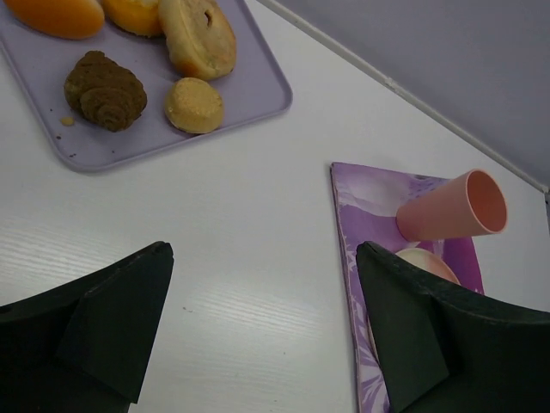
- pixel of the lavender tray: column 254, row 86
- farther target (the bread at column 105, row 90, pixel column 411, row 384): the bread at column 105, row 90
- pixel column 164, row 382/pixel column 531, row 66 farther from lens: pixel column 531, row 66
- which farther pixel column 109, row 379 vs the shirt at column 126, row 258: no shirt in this image
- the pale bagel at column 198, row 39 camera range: 36 cm
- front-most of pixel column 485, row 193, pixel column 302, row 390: pixel column 302, row 390
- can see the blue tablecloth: false
